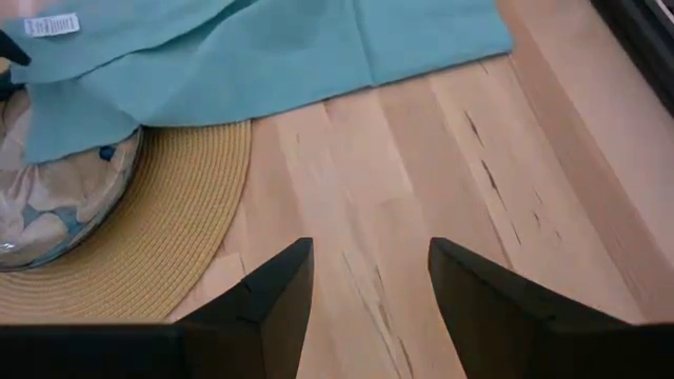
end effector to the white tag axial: 255 millimetres
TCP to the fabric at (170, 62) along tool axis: 234 millimetres
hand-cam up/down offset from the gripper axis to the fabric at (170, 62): 57 millimetres up
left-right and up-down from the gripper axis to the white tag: 277 millimetres to the left, 90 millimetres up
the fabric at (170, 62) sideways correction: 165 millimetres to the left
